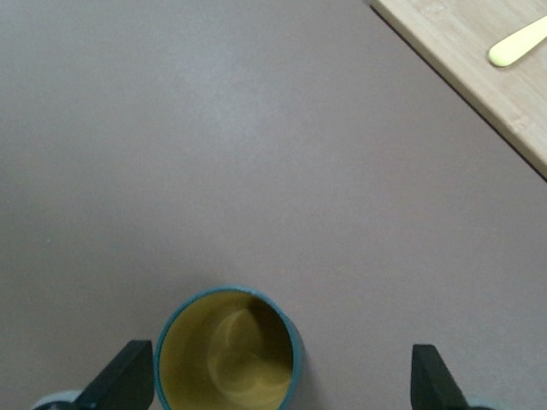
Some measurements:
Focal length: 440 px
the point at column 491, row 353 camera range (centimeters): 31.5
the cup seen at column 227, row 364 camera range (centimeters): 34.0
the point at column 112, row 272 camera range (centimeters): 37.4
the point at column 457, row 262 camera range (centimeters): 33.8
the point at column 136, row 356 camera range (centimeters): 14.1
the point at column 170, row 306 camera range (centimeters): 35.9
